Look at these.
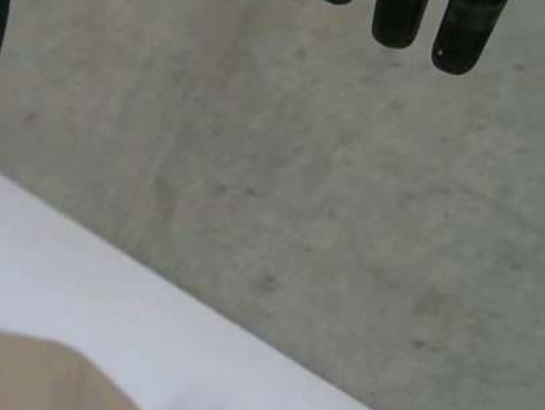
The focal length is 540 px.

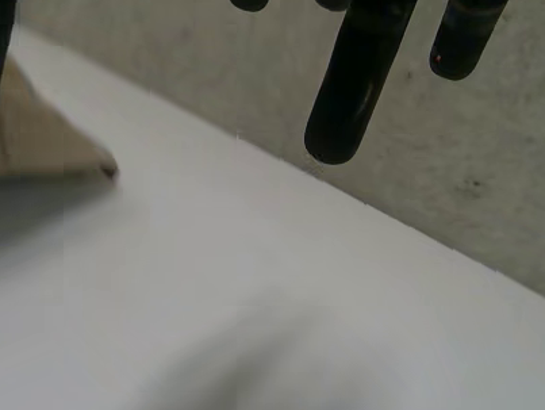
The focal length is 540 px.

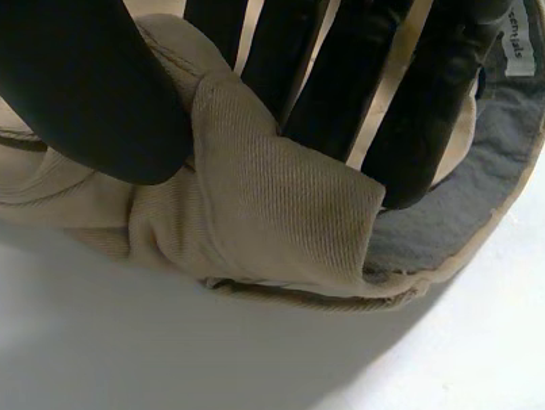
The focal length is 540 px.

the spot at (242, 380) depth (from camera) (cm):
22.5
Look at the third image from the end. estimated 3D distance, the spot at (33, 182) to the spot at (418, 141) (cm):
54.7
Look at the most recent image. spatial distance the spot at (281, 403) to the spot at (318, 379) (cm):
2.3
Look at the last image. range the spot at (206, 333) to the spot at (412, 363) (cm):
11.5
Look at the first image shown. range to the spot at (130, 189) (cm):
73.9
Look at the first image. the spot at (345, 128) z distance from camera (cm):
66.5
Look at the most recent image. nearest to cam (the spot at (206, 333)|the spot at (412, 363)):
spot at (206, 333)
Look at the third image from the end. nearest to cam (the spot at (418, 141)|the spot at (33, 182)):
spot at (418, 141)
